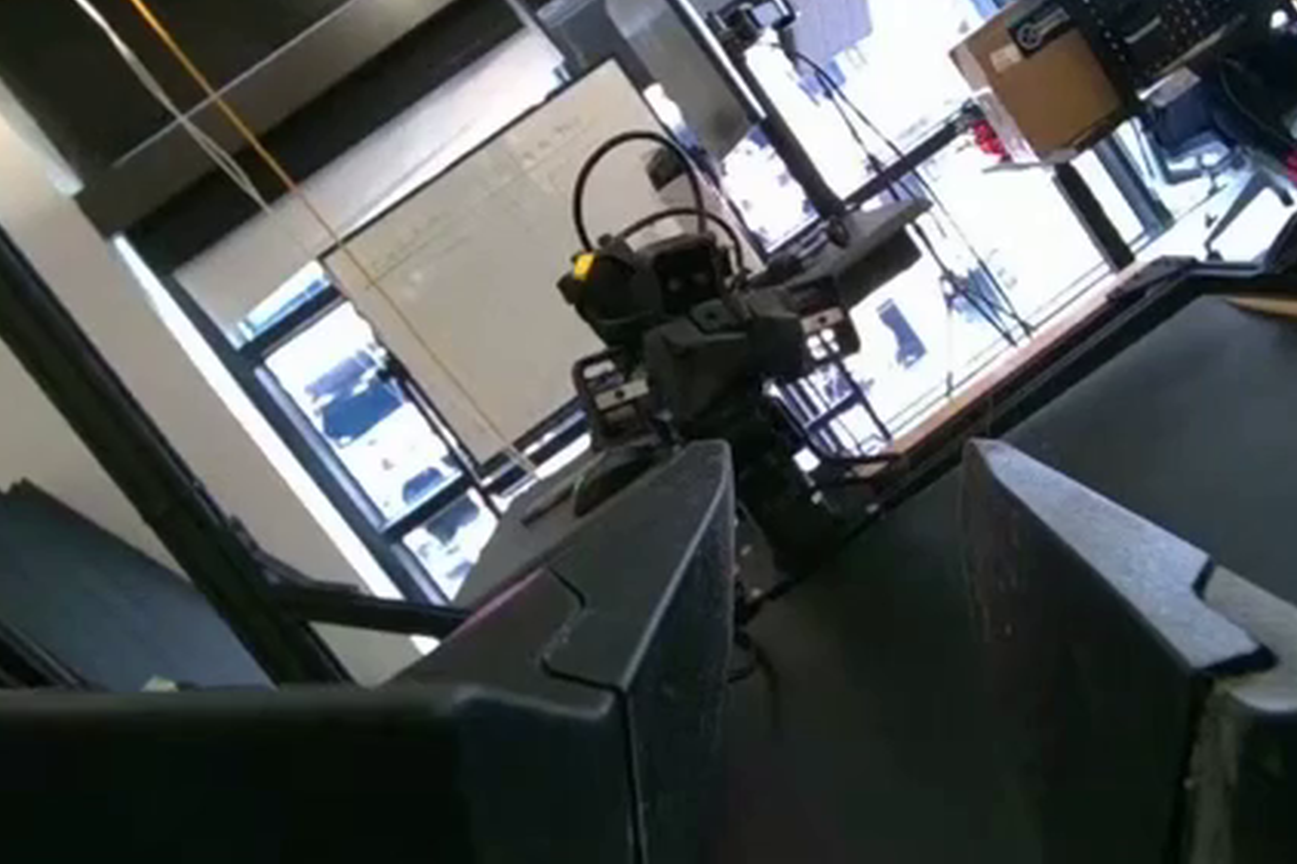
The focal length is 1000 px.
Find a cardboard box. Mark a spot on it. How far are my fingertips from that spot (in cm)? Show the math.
Where the fingertips would meet: pixel (864, 481), depth ≈ 10.9 cm
Cardboard box: pixel (1049, 99), depth ≈ 238.9 cm
Forward = object depth - fingertip depth = 238.9 - 10.9 = 228.0 cm
Right of the fingertips ≈ 66.8 cm
Down from the fingertips ≈ -52.7 cm
Straight-line distance = √(forward² + right² + down²) = √(228.0² + 66.8² + (-52.7)²) = 243.4 cm
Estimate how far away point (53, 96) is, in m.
3.428
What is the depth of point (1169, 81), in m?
2.353
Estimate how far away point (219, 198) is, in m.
3.549
